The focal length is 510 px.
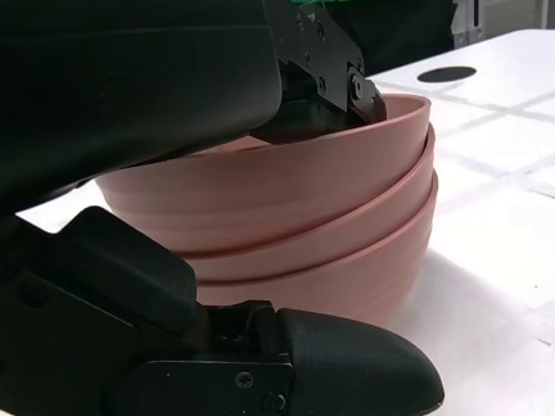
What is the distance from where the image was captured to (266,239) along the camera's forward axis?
14.6cm

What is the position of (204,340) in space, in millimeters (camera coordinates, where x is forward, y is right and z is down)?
(94, -14, 25)

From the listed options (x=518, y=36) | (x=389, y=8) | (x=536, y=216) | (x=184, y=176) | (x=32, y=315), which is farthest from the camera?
(x=389, y=8)

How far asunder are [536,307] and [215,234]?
135 millimetres

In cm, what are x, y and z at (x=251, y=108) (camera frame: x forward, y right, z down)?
(8.8, -0.4, -1.7)

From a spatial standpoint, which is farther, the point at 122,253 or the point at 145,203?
the point at 145,203

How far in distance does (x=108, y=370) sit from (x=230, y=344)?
22 millimetres

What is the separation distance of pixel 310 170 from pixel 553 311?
0.12 metres

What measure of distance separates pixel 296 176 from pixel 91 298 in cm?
6.8

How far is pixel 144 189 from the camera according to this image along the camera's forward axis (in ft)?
0.47

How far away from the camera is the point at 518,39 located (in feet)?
2.04

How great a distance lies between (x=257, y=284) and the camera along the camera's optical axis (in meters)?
0.15

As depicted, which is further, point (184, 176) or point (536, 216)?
point (536, 216)

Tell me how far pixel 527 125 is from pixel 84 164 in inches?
14.62

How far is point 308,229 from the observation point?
14.6cm

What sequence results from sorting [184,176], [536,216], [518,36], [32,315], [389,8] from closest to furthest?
1. [32,315]
2. [184,176]
3. [536,216]
4. [518,36]
5. [389,8]

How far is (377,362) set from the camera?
9.9 centimetres

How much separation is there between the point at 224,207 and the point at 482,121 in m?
0.32

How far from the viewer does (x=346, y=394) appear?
0.09 metres

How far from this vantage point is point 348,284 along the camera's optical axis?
154 millimetres

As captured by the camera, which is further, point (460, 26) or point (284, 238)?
point (460, 26)

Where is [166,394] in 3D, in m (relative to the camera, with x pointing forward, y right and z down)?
(0.087, -0.019, 0.033)

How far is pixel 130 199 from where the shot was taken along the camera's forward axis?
0.485 feet
